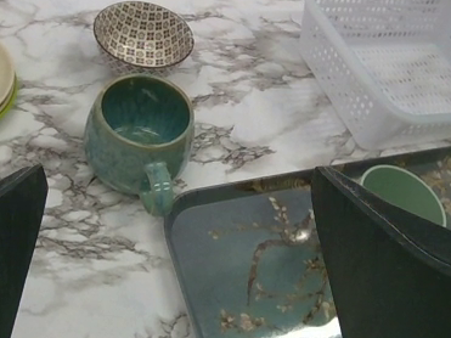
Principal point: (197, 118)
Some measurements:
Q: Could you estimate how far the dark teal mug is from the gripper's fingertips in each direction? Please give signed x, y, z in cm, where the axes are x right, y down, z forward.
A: (-6.2, 1.3, 27.1)
